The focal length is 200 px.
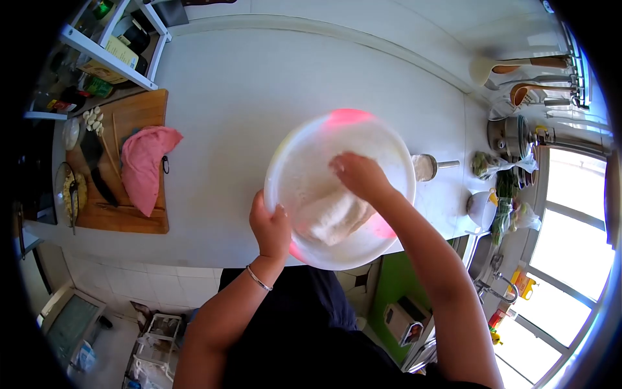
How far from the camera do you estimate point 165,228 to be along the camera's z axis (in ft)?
1.139

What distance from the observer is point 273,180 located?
320 mm

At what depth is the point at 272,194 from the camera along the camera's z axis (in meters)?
0.325

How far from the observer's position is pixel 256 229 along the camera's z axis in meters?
0.305

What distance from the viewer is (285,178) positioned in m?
0.426

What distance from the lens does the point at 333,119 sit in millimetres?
356

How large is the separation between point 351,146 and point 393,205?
0.184 metres

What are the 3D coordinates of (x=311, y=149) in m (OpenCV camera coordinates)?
(-0.013, -0.106, 0.420)

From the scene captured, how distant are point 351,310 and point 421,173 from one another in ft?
1.337

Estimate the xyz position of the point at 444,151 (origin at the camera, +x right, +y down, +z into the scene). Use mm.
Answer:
(444, -167, 574)

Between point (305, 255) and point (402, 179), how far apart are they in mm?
260

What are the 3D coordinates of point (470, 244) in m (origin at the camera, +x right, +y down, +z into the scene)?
(0.722, 0.211, 0.710)

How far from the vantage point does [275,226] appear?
29.9cm

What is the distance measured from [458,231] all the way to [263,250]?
0.743 m

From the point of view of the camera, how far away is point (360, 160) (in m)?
0.340

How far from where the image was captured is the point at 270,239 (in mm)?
299

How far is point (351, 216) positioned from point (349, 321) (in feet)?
0.801

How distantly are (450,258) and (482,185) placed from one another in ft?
2.668
